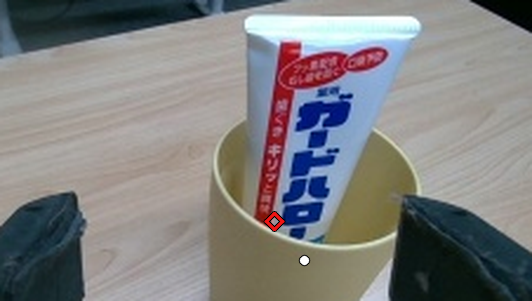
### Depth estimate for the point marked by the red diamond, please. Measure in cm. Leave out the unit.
22.5

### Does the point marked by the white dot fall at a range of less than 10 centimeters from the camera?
no

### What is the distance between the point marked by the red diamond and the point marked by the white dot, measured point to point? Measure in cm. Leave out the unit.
3.8

